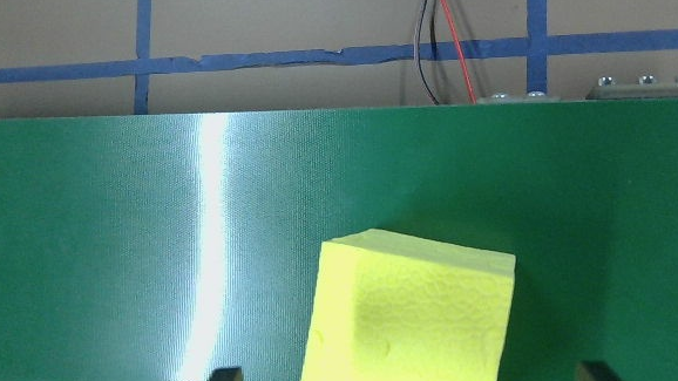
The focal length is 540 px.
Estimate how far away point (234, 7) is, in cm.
32.5
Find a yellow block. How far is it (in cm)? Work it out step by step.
Location: (408, 327)
Edge pixels: (310, 330), (498, 361)
Size in pixels = √((498 - 310)² + (361 - 330)²) = 191 px
True size ≈ 5.7 cm
Distance = focal length · true size / size in pixels = 540 · 5.7 / 191 = 16.1 cm
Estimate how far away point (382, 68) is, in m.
0.302
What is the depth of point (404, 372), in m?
0.161
